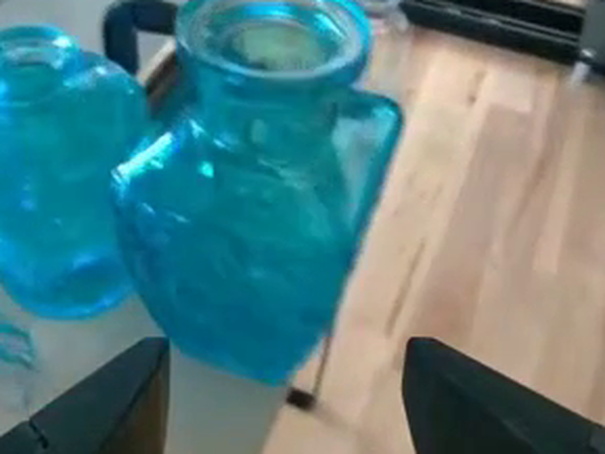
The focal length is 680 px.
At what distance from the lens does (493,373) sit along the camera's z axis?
3.72 inches

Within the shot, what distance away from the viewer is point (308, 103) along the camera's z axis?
15.8cm

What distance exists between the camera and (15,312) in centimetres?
24.5

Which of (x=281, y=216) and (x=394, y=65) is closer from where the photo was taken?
(x=281, y=216)

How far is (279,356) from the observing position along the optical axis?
212 mm

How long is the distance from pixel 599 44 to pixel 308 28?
552mm

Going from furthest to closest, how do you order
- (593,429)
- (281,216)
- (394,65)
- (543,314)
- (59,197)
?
(394,65) > (543,314) > (59,197) > (281,216) > (593,429)

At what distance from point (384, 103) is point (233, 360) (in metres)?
0.098

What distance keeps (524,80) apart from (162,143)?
521mm

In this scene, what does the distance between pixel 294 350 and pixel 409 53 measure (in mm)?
492

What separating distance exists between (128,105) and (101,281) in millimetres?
68

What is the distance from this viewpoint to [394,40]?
0.656 m

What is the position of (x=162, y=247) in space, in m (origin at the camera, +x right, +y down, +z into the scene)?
(-0.039, 0.006, 0.183)

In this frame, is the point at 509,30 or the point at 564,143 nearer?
the point at 564,143

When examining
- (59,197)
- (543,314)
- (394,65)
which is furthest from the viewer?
(394,65)

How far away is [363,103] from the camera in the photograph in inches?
7.39

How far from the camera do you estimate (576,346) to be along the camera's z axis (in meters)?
0.442

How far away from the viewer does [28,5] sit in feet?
7.270

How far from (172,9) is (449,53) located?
0.257 meters

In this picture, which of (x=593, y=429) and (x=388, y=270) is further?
(x=388, y=270)

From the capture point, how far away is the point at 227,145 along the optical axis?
0.165 meters

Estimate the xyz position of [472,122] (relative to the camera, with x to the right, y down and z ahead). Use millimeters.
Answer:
(138, -86, 583)

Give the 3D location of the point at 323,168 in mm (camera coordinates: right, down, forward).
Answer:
(5, -14, 170)
